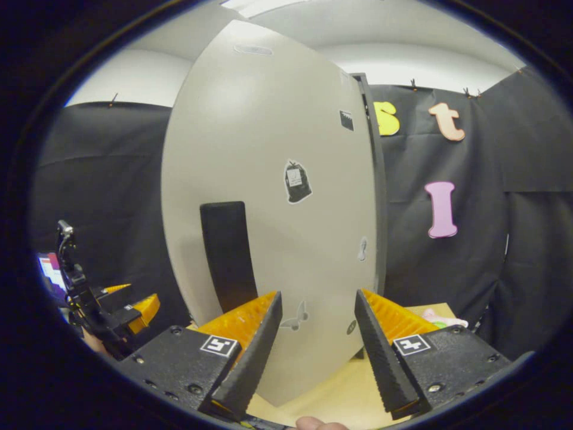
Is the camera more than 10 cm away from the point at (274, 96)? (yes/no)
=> Yes.
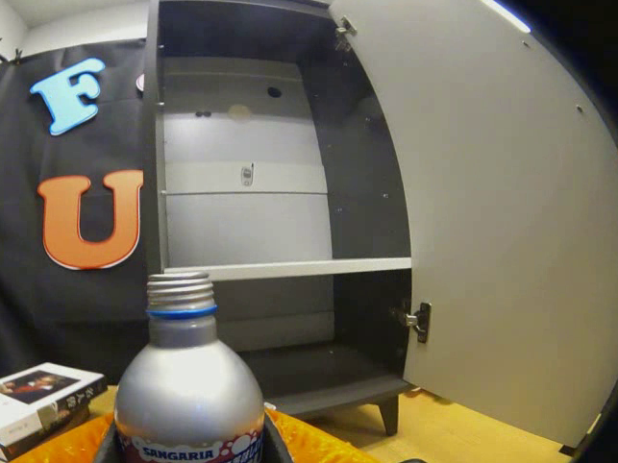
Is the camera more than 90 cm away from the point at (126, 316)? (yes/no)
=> No.
